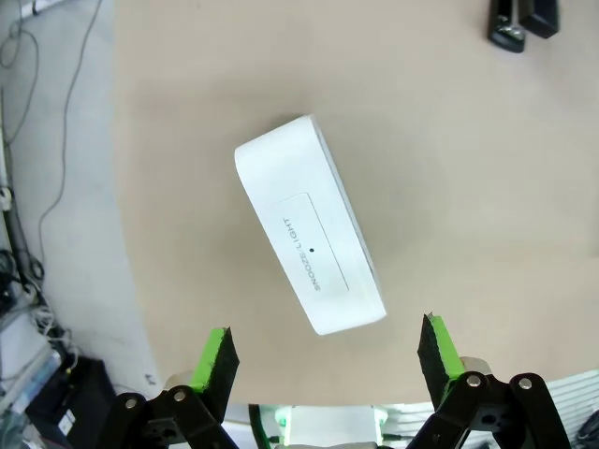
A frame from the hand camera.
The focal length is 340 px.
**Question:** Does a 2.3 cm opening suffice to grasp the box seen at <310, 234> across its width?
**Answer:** No

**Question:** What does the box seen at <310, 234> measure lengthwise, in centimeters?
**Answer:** 12.9 cm

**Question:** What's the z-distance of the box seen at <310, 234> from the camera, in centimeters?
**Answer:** 18.6 cm

